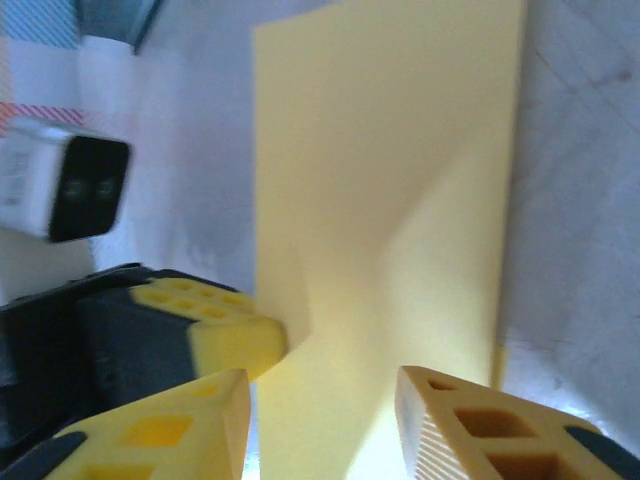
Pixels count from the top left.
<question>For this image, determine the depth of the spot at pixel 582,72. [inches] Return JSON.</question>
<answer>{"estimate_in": 3.3}</answer>
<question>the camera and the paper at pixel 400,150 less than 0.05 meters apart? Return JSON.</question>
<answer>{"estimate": false}</answer>
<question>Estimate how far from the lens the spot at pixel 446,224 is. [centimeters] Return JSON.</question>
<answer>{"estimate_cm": 11.4}</answer>
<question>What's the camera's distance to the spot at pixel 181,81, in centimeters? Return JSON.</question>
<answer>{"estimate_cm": 25.8}</answer>
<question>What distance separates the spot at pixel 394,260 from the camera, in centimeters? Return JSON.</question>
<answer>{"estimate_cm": 12.9}</answer>
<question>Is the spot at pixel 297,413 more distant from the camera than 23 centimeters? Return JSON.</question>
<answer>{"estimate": false}</answer>
